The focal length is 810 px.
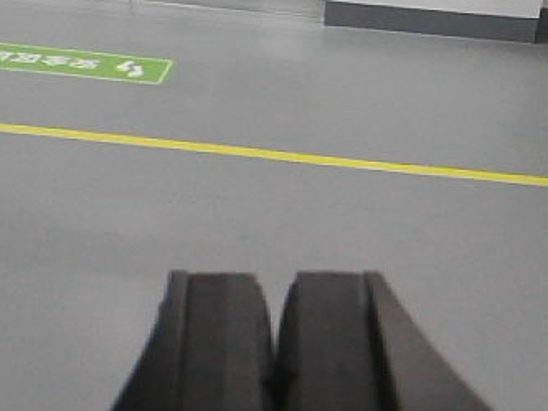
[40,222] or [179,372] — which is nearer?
[179,372]

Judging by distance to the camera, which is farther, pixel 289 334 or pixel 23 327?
pixel 23 327

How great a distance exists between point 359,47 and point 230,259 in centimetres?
169.8

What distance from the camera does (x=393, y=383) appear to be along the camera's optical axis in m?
0.090

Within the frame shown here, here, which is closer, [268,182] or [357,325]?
[357,325]

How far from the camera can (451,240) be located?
1.976 m

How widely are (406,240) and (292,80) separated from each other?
3.541 feet

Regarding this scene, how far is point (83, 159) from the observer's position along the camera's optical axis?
219.4 centimetres

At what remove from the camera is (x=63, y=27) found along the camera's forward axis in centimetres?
321.7

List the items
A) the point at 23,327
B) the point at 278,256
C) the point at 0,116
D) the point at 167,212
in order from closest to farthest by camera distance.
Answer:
the point at 23,327 < the point at 278,256 < the point at 167,212 < the point at 0,116

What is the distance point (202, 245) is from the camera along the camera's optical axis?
1.868 metres

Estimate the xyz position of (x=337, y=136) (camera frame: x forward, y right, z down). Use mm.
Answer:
(2465, 195, -212)

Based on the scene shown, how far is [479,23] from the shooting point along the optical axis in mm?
3542

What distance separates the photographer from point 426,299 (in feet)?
5.756

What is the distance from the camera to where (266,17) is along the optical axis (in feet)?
11.666

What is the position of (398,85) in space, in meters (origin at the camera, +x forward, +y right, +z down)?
(2.913, 0.455, -0.438)

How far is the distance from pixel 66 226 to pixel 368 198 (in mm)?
765

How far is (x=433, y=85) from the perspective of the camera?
2.940 metres

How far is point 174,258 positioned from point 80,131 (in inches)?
28.94

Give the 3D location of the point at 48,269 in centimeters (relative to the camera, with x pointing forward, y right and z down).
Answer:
(174.1, -47.5, 13.4)

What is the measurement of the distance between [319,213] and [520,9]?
1.973 metres

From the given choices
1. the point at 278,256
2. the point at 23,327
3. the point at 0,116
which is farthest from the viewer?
the point at 0,116

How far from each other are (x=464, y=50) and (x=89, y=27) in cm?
155.0
